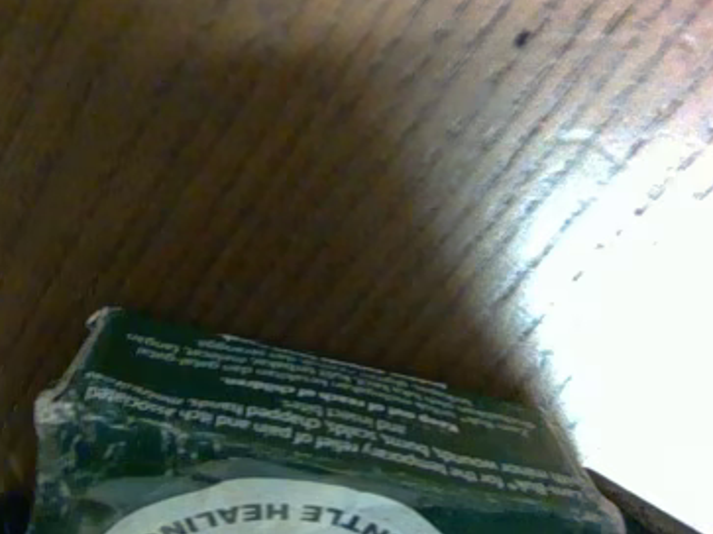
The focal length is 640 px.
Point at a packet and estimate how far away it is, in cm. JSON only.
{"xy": [311, 509], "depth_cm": 6.8}
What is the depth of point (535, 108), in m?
0.076
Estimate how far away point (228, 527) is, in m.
0.069
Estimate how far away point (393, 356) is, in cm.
8.9
